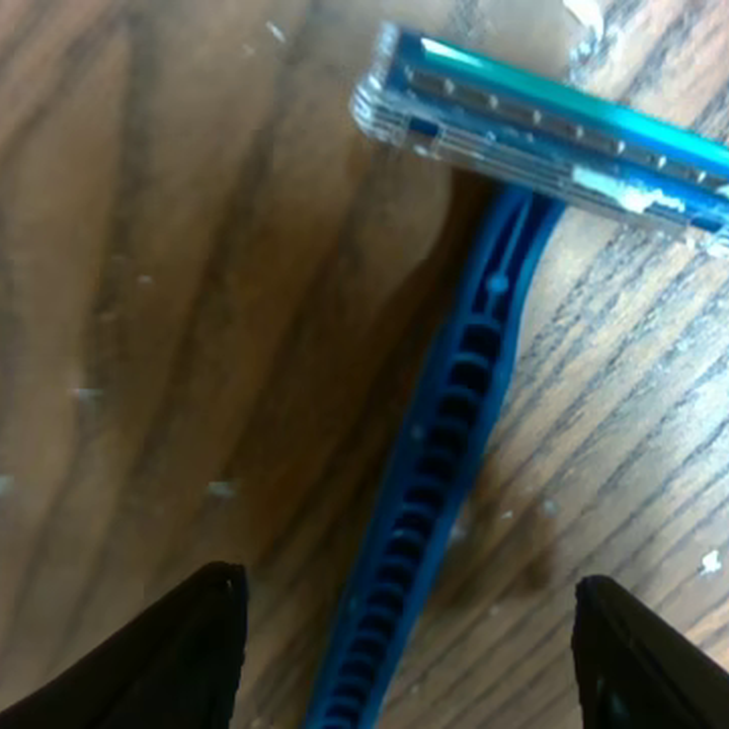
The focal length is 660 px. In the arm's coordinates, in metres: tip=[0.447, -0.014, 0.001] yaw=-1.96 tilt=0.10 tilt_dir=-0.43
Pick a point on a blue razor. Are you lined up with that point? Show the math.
Blue razor: at (580, 152)
Spot straight below the gripper: (400, 594)
Gap right in the image ≈ 0.019 m
Gap up in the image ≈ 0.062 m
Image right, in the arm's axes = (cos(yaw), sin(yaw)) = (cos(-1.96), sin(-1.96)) = (-0.379, -0.925)
Image up, in the arm's axes = (-sin(yaw), cos(yaw)) = (0.925, -0.379)
Move = gap right × image right + gap up × image up = 0.019 × (-0.379, -0.925) + 0.062 × (0.925, -0.379) = (0.050, -0.041) m
New position = tip + move = (0.447, -0.014) + (0.050, -0.041) = (0.497, -0.055) m
Distance to move = √(0.050² + (-0.041)²) = 0.065 m
Lined up (within 0.02 m)? 0.065 ≥ 0.02, so no
